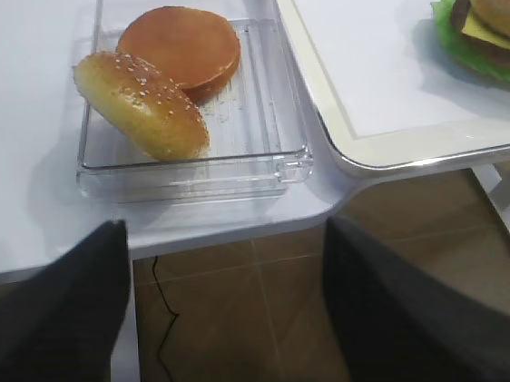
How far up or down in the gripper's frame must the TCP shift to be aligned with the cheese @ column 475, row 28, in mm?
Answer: The gripper should go 45 millimeters up.
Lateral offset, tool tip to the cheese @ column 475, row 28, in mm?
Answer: I'd say 178 millimeters to the right.
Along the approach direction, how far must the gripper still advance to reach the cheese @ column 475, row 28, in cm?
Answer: About 22.1 centimeters along the axis.
